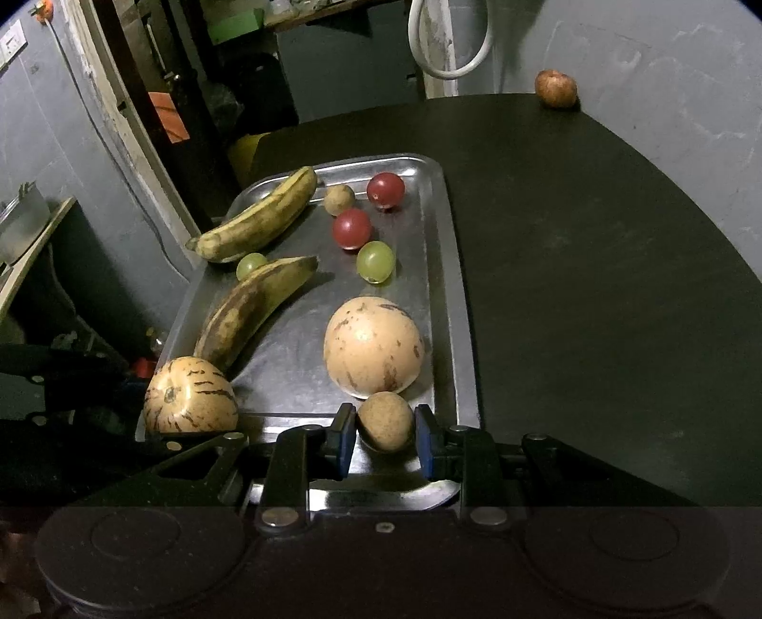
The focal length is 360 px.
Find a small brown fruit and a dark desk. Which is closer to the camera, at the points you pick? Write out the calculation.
Small brown fruit: at (385, 422), depth ≈ 13.0 cm
Dark desk: at (596, 286), depth ≈ 21.9 cm
Comparison: 13.0 < 21.9
Closer to the camera: small brown fruit
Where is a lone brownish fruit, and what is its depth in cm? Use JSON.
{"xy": [555, 88], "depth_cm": 37.6}
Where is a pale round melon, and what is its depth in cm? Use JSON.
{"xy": [373, 346], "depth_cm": 16.3}
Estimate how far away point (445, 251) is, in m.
0.23
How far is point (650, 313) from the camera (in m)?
0.20
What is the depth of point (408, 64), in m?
0.93
